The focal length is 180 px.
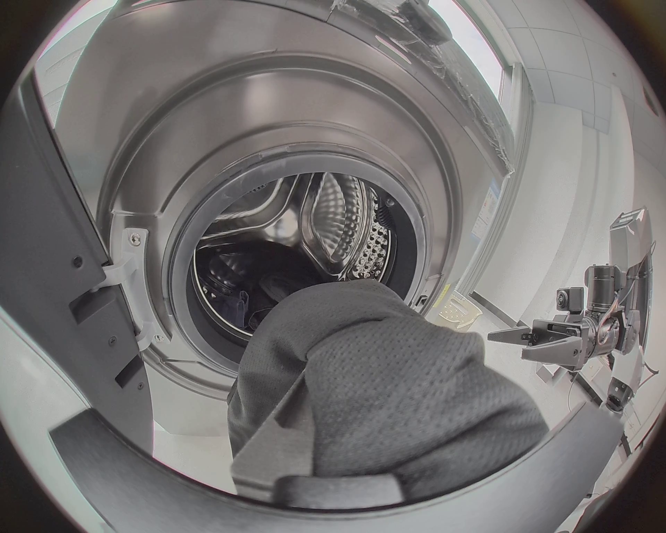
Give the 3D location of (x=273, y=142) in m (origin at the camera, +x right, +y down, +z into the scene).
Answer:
(-0.041, -0.087, 0.108)

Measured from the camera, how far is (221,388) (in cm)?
20.9

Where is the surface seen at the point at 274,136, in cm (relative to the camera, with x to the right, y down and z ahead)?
(-4.1, -9.2, 10.7)

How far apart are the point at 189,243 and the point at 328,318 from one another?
117 millimetres

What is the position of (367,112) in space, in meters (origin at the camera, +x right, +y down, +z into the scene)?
(0.029, -0.126, 0.118)

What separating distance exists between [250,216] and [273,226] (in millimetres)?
58

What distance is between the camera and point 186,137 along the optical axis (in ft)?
0.272

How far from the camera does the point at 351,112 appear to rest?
0.115 meters

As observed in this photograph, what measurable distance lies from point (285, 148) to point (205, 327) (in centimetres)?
21.0

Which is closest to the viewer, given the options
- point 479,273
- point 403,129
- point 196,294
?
point 403,129

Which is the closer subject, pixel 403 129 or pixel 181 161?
pixel 181 161

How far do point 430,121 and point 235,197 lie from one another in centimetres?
19.0

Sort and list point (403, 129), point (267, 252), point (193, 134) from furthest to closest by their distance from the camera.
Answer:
point (267, 252) → point (403, 129) → point (193, 134)

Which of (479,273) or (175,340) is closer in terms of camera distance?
(175,340)

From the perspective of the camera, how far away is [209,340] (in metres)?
0.177

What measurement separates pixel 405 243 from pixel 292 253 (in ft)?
1.002

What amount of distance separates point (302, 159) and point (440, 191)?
0.544 feet

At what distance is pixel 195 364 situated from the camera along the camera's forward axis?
0.172m

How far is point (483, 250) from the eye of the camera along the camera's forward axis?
1.441 metres

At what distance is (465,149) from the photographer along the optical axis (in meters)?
0.162

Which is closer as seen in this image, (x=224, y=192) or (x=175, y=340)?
(x=224, y=192)

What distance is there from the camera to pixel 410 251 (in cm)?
23.1

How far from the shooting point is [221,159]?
0.100 metres
